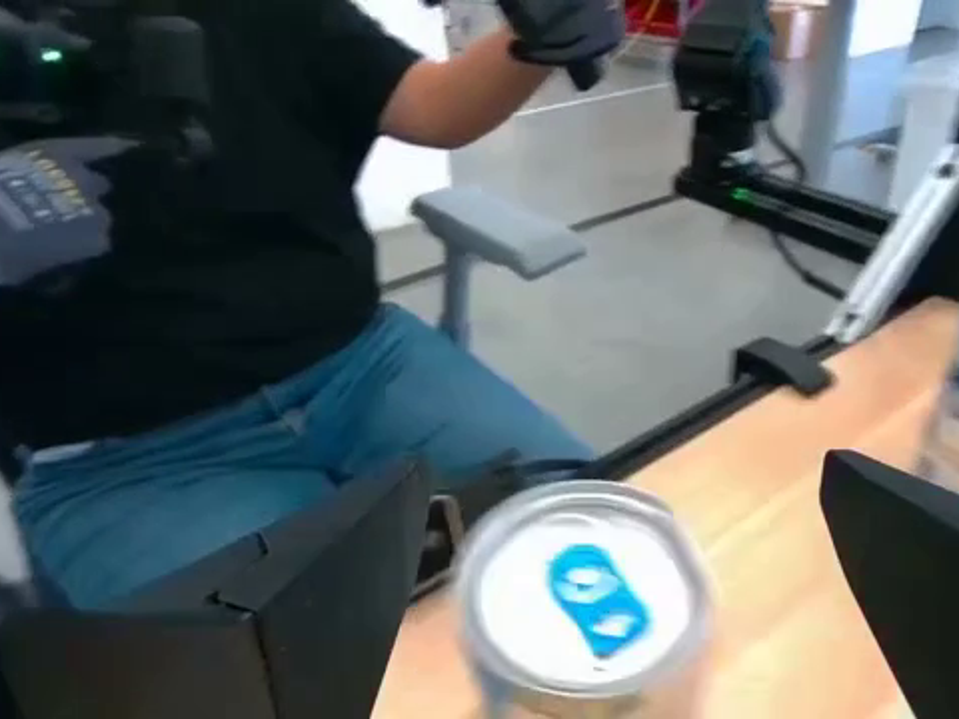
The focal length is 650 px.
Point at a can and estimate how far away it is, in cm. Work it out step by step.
Position in the image: (580, 590)
Opposite edges: (456, 599), (710, 599)
Size in the image = 710 - 456 = 254 px
True size ~ 5.1 cm
Depth = focal length * true size / size in the image = 650 * 5.1 / 254 = 13.1 cm
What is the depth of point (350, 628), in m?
0.077
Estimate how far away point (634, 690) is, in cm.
11.8
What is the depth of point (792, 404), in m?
0.384
